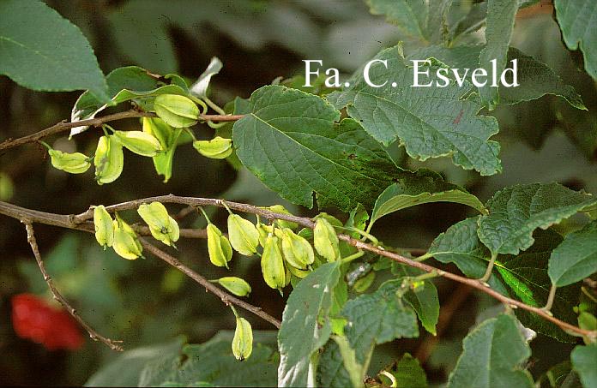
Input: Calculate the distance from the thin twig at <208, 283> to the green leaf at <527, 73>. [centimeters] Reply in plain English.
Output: Straight-line distance, the thin twig at <208, 283> to the green leaf at <527, 73>: 22.4 cm.
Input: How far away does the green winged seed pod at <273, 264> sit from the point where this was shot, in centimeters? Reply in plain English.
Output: From where the picture was taken, the green winged seed pod at <273, 264> is about 55.8 cm away.
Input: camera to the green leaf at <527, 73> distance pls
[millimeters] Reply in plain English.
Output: The camera sees the green leaf at <527, 73> at a depth of 621 mm.
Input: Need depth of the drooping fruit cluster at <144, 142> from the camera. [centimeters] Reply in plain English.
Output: Along the camera's viewing axis, the drooping fruit cluster at <144, 142> is 59.7 cm out.
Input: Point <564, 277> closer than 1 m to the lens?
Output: Yes.
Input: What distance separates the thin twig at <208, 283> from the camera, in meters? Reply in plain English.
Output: The thin twig at <208, 283> sits 0.563 m from the camera.
